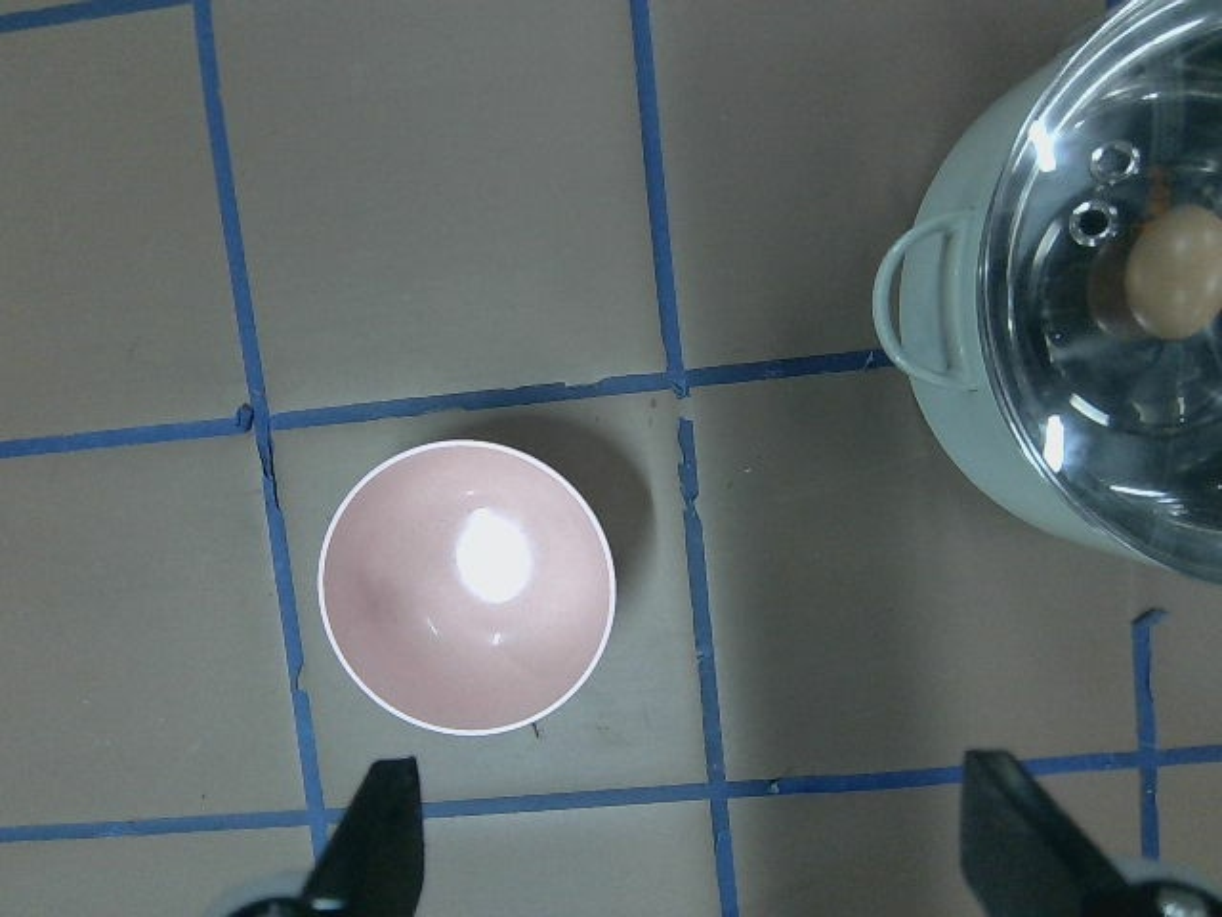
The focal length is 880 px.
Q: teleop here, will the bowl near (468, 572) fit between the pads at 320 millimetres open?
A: Yes.
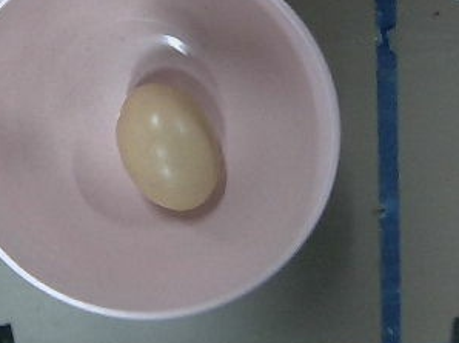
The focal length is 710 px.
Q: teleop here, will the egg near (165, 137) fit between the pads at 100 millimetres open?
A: Yes.
